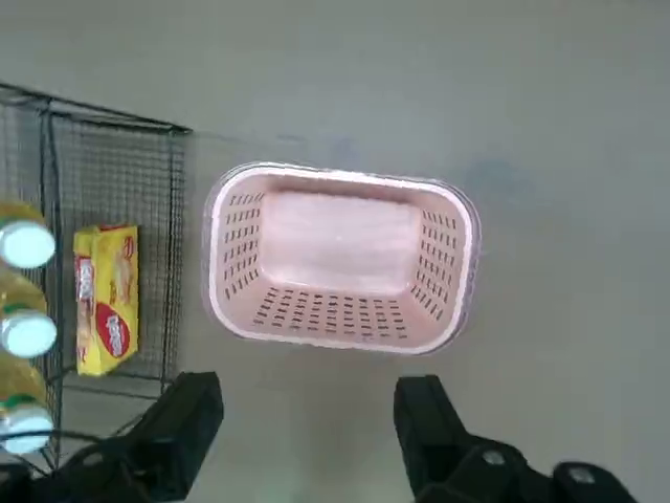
Please state which is smaller in reality, the pink basket at [338, 313] or the yellow packet at [106, 298]. Answer: the yellow packet
If the pink basket at [338, 313] stays put, which way does the yellow packet at [106, 298] go to reach it, right or left? Answer: right
